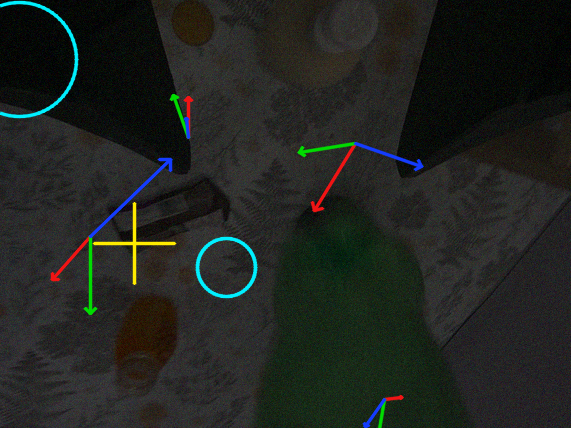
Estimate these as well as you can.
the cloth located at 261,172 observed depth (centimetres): 42
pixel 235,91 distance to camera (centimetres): 38
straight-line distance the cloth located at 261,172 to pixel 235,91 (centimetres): 9
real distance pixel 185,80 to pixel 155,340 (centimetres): 28
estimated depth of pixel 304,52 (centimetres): 26
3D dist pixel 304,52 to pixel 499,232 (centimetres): 42
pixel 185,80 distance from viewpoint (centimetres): 37
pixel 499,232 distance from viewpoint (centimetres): 51
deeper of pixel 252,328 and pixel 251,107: pixel 252,328
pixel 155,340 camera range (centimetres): 39
